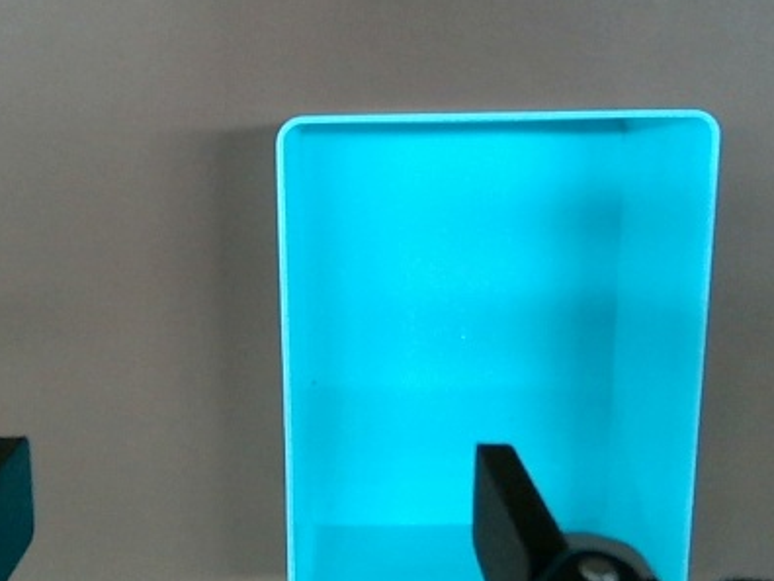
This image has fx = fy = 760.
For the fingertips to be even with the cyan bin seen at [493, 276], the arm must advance 0.355 metres.
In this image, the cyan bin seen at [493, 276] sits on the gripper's right.
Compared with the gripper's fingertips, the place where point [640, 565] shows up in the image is lower.
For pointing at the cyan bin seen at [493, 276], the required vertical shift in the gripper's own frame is down.
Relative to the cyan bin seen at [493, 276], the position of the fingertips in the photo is lower.
